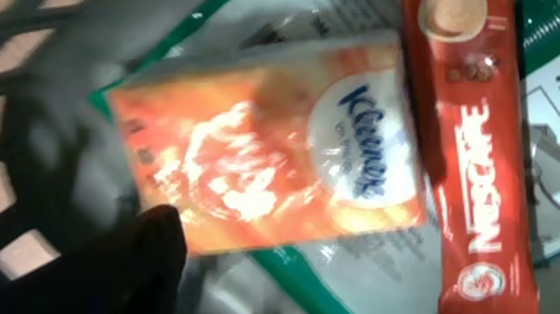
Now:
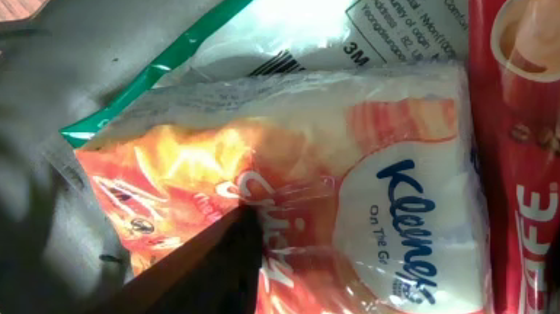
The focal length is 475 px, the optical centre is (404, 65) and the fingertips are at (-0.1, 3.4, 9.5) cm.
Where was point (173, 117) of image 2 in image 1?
[186, 69]
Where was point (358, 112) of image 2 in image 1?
[327, 54]
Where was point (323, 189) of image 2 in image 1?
[299, 112]
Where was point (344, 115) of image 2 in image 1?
[317, 57]
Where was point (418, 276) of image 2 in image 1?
[372, 177]
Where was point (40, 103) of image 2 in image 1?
[69, 75]
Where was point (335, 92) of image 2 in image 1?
[308, 46]
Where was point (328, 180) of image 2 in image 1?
[303, 105]
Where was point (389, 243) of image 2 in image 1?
[351, 152]
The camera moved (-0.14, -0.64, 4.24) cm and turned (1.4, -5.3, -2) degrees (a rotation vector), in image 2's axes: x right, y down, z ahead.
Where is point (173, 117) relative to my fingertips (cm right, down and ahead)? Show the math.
Same point in image 1: (186, 69)
Lens distortion: small
With the camera's turn undone = (186, 69) rotated by (-1.4, 5.3, 2) degrees = (237, 74)
Disparity in x = 237 - 173 = 64 px
Pixels from centre = 237 - 404 = -167 px
Depth = (focal length * move right - pixels from centre * move ahead) / disparity = (475 * (-0.14) - (-167) * 4.24) / 64 = (-66.5 - (-708.08)) / 64 = 641.58 / 64 = 10.0 cm
Right of the camera = (x - centre x) * depth / focal length = (173 - 404) * 10.0 / 475 = -4.9 cm
Down from the camera = (y - centre y) * depth / focal length = (117 - 65) * 10.0 / 475 = 1.1 cm
Offset = (right, down, depth) - fingertips = (-4.9, 1.1, 10.0) - (-0.1, 3.4, 9.5) = (-4.8, -2.3, 0.5) cm
Is that point where the fingertips would close? maybe
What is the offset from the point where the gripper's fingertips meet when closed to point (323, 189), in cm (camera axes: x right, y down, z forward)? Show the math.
Same point in image 1: (299, 112)
Lens distortion: small
With the camera's turn undone = (299, 112) rotated by (-1.4, 5.3, 2) degrees = (342, 120)
Disparity in y = 120 - 189 = -69 px
Pixels from centre = 120 - 65 = 55 px
Depth = (focal length * move down - pixels from centre * move ahead) / disparity = (475 * (-0.64) - 55 * 4.24) / (-69) = (-304 - 233.2) / (-69) = -537.2 / (-69) = 7.8 cm
Right of the camera = (x - centre x) * depth / focal length = (323 - 404) * 7.8 / 475 = -1.3 cm
Down from the camera = (y - centre y) * depth / focal length = (189 - 65) * 7.8 / 475 = 2.0 cm
Offset = (right, down, depth) - fingertips = (-1.3, 2.0, 7.8) - (-0.1, 3.4, 9.5) = (-1.2, -1.4, -1.7) cm
Is that point where the fingertips would close? no
